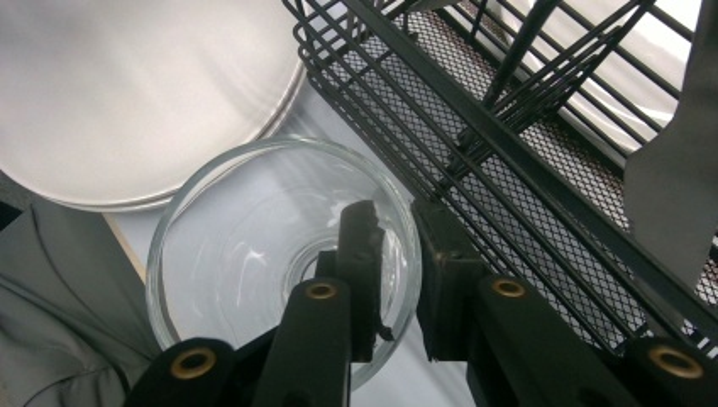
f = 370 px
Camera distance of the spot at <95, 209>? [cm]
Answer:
18.6 cm.
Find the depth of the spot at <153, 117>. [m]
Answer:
0.211 m.
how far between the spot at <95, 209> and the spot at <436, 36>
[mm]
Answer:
212 mm.
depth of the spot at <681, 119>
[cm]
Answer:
8.0 cm.
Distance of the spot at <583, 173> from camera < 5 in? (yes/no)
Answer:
No.
